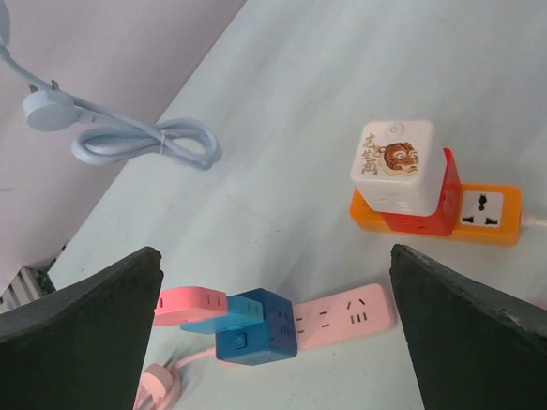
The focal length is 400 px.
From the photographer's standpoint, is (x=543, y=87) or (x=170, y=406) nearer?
(x=543, y=87)

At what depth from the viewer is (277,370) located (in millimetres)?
438

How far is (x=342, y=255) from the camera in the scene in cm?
45.2

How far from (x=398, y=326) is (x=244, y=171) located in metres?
0.30

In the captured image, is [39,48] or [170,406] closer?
[170,406]

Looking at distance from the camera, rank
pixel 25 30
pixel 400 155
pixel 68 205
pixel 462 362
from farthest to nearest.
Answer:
pixel 68 205 > pixel 25 30 > pixel 400 155 > pixel 462 362

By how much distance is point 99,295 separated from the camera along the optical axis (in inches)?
3.85

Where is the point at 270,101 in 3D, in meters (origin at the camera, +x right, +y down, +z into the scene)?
(-0.004, -0.156, 0.609)

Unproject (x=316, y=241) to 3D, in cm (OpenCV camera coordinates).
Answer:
(5.1, 4.3, 47.6)

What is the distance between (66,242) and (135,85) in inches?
13.49

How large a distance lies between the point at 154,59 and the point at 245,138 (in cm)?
30.6

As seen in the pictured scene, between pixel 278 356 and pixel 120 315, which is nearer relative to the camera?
pixel 120 315

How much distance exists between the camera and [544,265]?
0.35 metres

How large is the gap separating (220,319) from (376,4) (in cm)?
49.6

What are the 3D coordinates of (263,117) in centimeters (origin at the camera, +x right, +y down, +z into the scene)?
(-1.5, -13.1, 60.5)

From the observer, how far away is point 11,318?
82mm

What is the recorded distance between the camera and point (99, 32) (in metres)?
0.69

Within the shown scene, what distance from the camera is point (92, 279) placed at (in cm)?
10.8

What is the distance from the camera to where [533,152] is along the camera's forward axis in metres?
0.39

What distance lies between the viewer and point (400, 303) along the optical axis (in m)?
0.14

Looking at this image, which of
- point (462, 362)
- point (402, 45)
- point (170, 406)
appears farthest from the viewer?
point (402, 45)

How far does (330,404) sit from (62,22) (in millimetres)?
675

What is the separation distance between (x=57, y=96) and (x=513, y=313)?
330 millimetres
